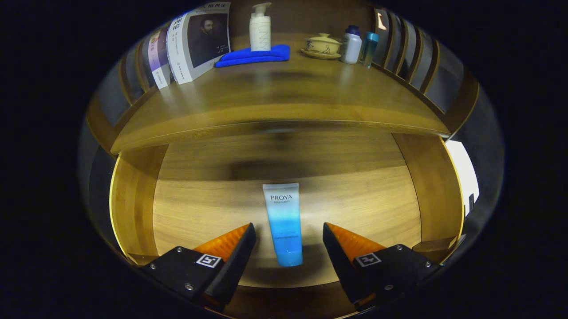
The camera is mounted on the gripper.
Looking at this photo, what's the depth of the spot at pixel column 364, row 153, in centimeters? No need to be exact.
Approximately 23cm
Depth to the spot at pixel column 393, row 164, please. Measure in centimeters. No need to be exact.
Approximately 22cm
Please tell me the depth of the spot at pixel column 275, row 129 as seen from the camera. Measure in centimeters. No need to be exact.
Approximately 11cm
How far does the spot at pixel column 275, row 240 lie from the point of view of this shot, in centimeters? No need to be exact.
Approximately 15cm
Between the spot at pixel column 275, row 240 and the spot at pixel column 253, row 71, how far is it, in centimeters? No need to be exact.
Approximately 26cm
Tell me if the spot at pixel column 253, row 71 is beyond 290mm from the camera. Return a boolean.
False
